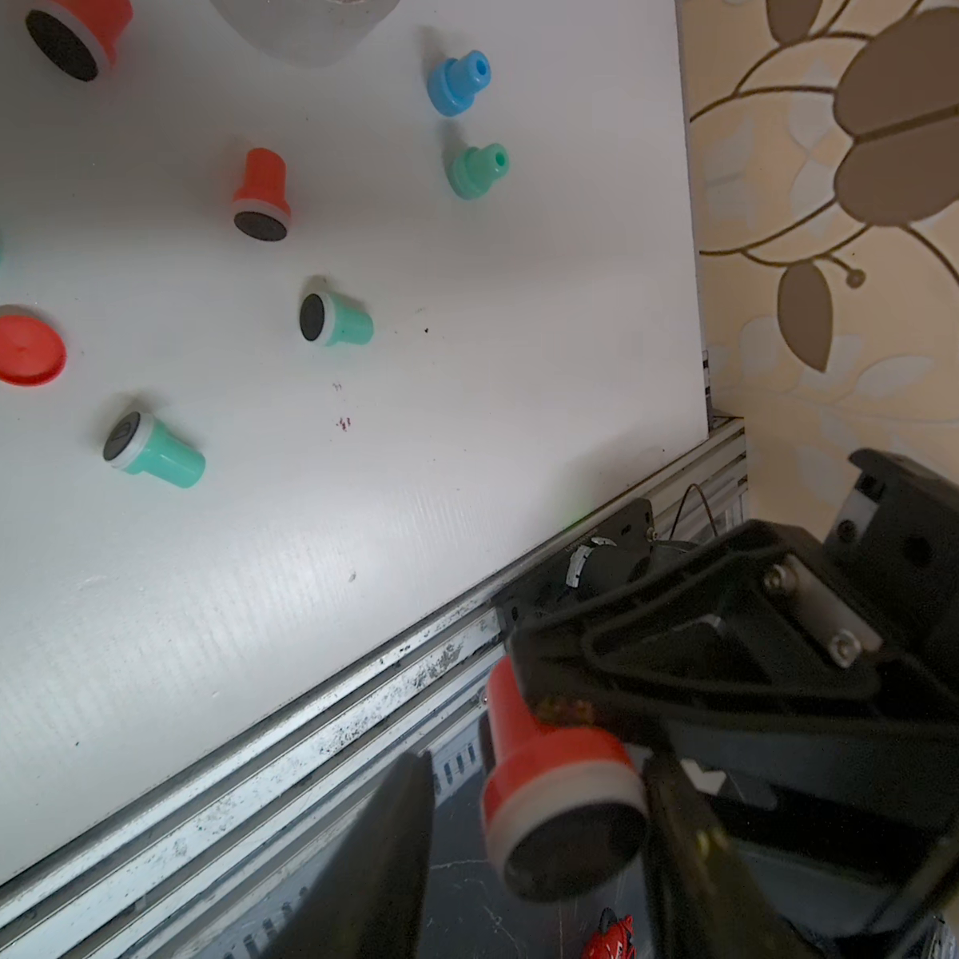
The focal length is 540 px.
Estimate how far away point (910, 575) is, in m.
0.13
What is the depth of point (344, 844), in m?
0.07
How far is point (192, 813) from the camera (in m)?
0.28
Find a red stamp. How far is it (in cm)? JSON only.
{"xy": [545, 766], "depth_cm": 8.6}
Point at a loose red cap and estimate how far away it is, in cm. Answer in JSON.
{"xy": [21, 344], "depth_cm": 21.8}
